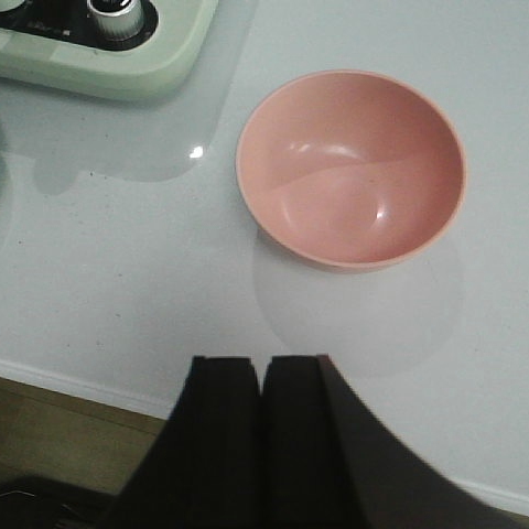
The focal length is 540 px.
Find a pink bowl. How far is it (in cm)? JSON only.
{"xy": [351, 168], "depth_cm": 37.1}
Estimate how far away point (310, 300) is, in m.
0.347
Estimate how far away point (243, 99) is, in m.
0.408
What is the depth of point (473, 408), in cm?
32.1
